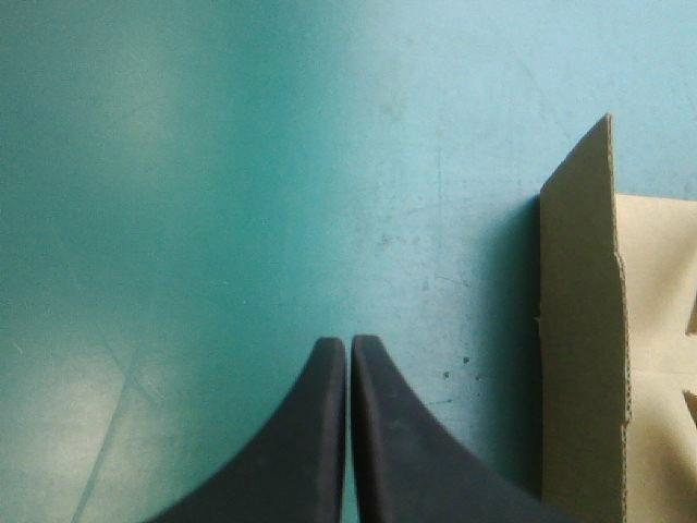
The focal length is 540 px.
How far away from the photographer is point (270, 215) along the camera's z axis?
30.0 cm

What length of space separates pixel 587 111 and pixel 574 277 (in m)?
0.121

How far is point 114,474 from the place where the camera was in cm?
26.6

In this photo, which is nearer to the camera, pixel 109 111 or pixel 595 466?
pixel 595 466

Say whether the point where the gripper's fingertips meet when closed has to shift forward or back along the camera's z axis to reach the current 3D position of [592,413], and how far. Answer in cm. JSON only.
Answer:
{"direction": "forward", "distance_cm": 10.4}

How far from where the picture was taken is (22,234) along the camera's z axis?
0.296 m

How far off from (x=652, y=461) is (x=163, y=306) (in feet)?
0.853

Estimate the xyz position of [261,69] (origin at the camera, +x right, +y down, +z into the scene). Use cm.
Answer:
(-4.9, -9.9, 32.3)

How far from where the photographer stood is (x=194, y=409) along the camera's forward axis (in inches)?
10.81

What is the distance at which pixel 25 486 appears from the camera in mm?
264

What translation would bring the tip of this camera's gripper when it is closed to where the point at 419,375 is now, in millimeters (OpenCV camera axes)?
(38, 42, 161)

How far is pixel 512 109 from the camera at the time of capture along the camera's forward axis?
0.319m

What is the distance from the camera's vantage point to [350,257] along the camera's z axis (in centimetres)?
29.5

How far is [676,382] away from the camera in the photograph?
281 mm

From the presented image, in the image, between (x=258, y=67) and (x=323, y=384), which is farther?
(x=258, y=67)

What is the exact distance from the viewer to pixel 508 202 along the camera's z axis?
0.305 metres

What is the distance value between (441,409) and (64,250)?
0.217 m

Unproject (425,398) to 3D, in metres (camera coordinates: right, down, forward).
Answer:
(0.042, 0.084, 0.278)

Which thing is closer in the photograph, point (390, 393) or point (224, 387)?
point (390, 393)

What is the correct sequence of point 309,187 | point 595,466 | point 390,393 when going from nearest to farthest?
point 390,393, point 595,466, point 309,187

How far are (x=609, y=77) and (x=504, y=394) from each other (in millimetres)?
197

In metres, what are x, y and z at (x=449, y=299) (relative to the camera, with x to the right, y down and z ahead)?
(0.057, 0.035, 0.291)

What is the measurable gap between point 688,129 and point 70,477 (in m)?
0.384

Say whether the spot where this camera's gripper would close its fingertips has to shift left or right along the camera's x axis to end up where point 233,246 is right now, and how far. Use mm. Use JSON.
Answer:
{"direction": "left", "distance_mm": 62}

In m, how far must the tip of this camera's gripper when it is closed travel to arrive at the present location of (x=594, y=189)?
0.166

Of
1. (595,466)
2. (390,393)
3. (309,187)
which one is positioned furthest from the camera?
(309,187)
